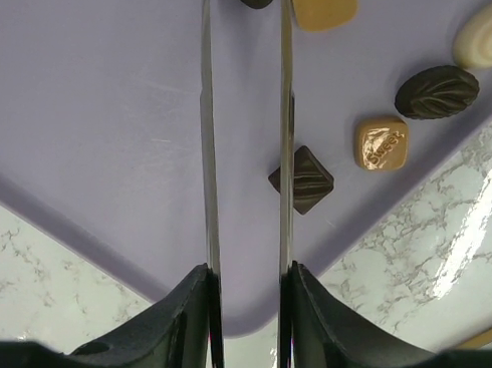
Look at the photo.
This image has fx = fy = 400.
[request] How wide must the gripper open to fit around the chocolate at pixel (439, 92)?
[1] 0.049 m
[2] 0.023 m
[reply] 2
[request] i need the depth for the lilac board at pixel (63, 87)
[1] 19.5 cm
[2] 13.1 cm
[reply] 1
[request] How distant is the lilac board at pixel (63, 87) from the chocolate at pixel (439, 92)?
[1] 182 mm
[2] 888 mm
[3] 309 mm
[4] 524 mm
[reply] 1
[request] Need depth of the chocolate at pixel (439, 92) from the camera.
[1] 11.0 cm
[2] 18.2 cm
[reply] 2
